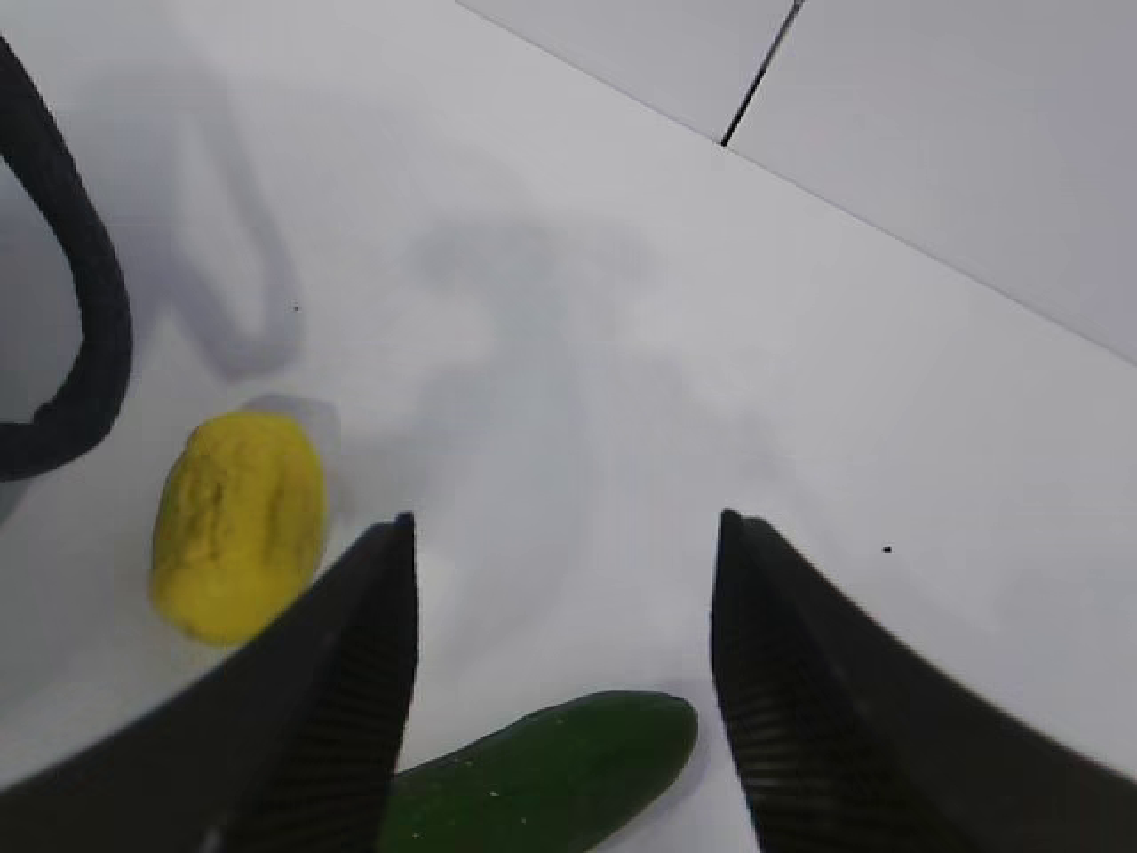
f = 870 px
1. What's the z-distance of the lemon near column 240, row 519 from the camera (m)?
From the lens, the lemon near column 240, row 519 is about 0.240 m away.
2. I'm curious how wide the lemon near column 240, row 519 is. Answer in m.
The estimated width of the lemon near column 240, row 519 is 0.047 m.
3. Quick one: depth of the bag strap near column 105, row 306 (m)?
By my estimate, the bag strap near column 105, row 306 is 0.191 m from the camera.
4. Distance of the lemon near column 240, row 519 relative to the bag strap near column 105, row 306 (m)?
Straight-line distance, the bag strap near column 105, row 306 to the lemon near column 240, row 519: 0.073 m.
